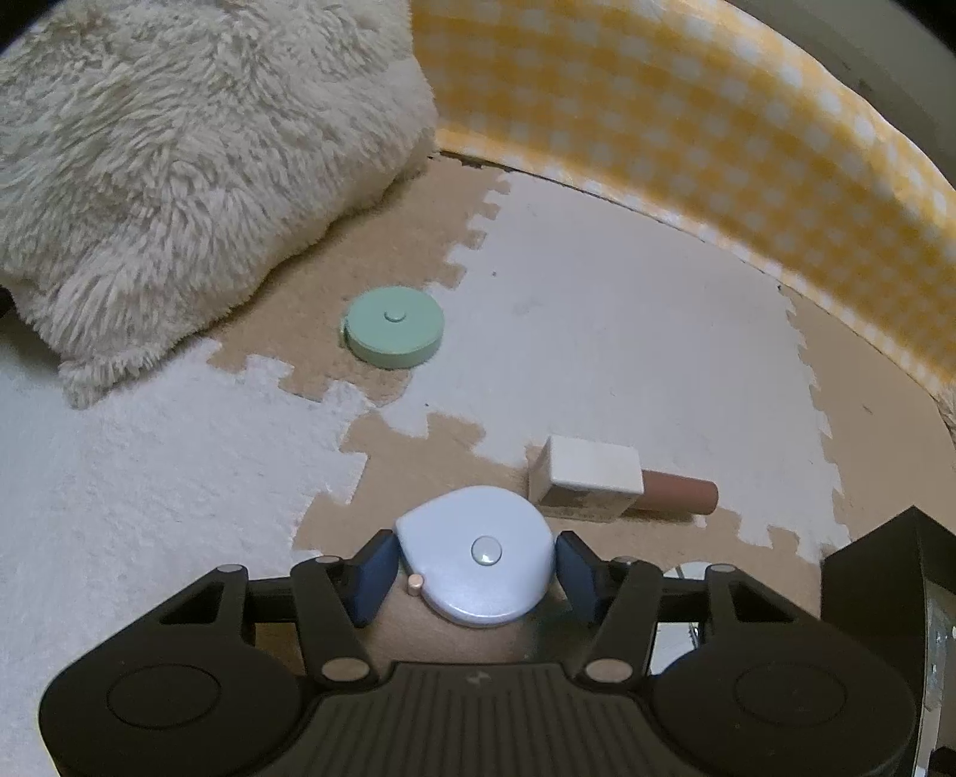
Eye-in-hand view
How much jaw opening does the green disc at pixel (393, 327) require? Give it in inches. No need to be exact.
Around 2 in
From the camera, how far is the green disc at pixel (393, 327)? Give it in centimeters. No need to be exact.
Around 21 cm
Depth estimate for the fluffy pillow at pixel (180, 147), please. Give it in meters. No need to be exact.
Around 0.13 m
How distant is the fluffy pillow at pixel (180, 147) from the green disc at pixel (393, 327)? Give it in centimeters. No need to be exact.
Around 14 cm
